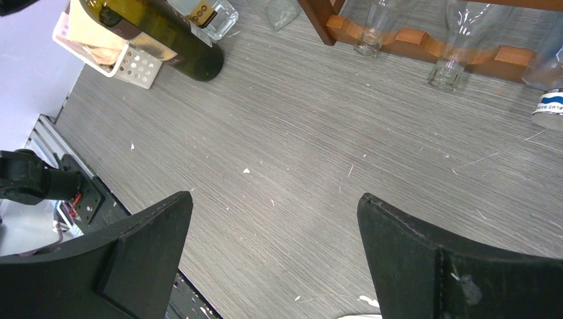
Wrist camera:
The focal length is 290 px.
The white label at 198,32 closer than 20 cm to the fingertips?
No
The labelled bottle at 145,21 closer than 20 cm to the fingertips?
No
